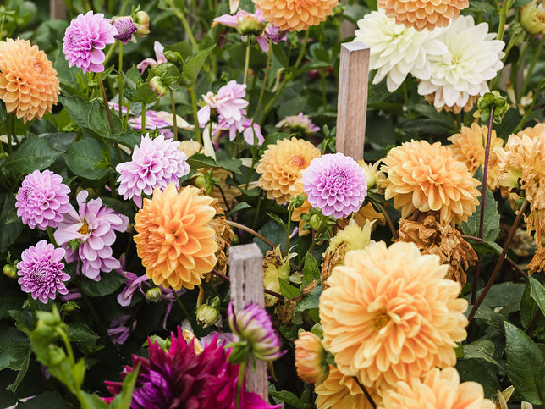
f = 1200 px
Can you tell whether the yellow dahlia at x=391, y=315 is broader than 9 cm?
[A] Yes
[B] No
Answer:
[A] Yes
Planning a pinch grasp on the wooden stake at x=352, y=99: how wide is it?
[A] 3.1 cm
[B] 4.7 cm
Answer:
[A] 3.1 cm
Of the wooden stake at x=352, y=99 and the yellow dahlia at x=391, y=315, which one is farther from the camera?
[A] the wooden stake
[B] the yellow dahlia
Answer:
[A] the wooden stake
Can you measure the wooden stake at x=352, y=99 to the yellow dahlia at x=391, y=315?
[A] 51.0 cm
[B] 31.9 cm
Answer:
[B] 31.9 cm
